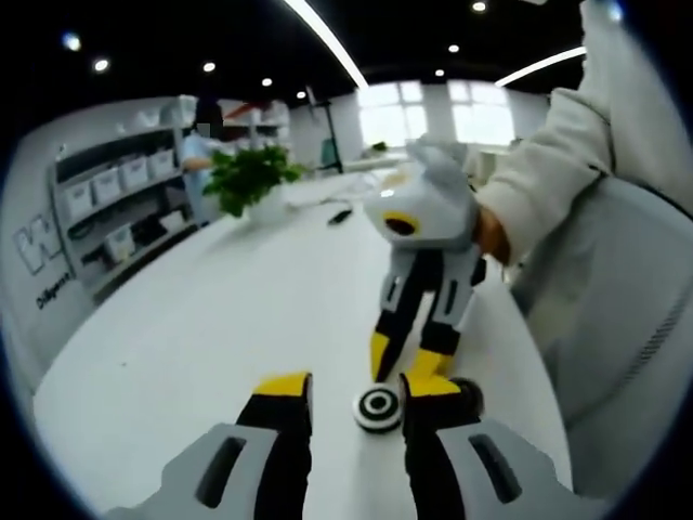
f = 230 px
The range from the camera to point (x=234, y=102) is 282 centimeters.
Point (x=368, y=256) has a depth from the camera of 42 centimeters.
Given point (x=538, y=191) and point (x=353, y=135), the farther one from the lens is point (x=353, y=135).
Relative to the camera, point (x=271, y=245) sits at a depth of 57 centimeters.
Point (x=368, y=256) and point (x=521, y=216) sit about 28 centimeters from each other.
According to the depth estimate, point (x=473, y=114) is 373 centimeters from the camera.
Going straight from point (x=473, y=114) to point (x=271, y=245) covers 539 centimeters.
